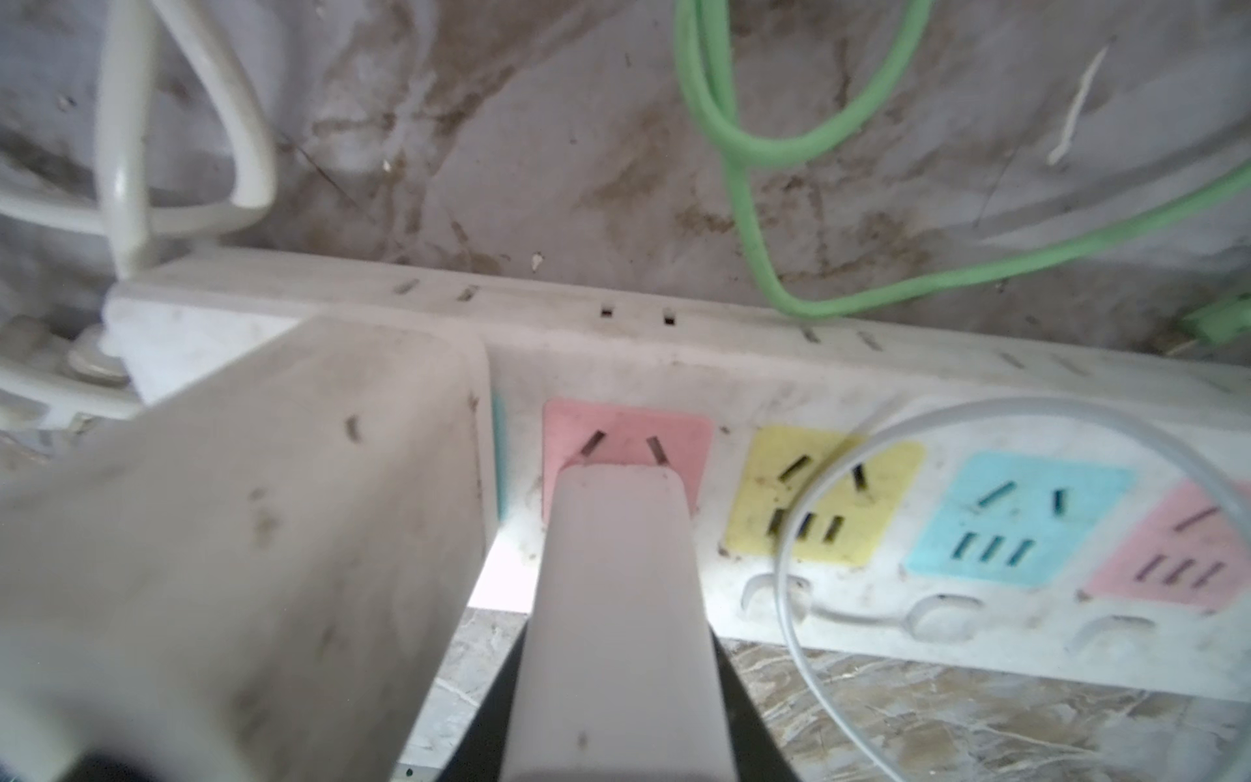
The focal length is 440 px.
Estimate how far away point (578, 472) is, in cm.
9.0
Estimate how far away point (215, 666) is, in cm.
3.3
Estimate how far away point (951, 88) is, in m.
0.083
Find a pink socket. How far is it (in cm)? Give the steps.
Position in the image: (627, 434)
Edges: (543, 461), (706, 462)
Size in the image = √((706 − 543)² + (462 − 461)²) = 163 px
Actual size ≈ 3.4 cm
Distance from the camera = focal length × actual size ÷ size in the image = 440 × 3.4 ÷ 163 = 9.2 cm
